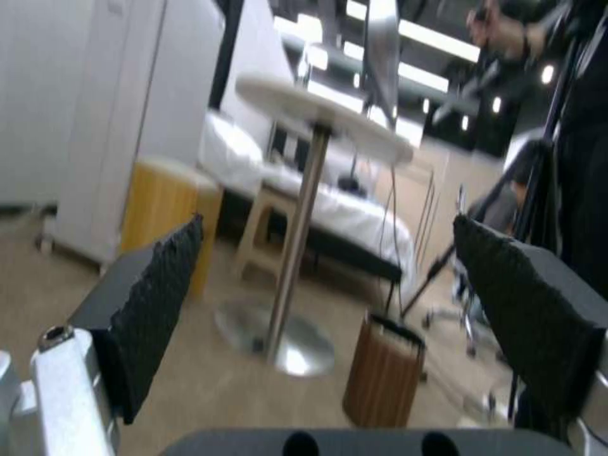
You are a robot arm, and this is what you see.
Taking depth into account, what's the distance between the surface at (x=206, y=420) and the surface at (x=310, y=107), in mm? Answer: 768 mm
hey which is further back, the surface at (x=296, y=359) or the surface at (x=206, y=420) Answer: The surface at (x=296, y=359)
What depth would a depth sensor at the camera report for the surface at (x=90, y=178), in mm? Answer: 1216 mm
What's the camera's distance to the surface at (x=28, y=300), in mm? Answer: 942 mm
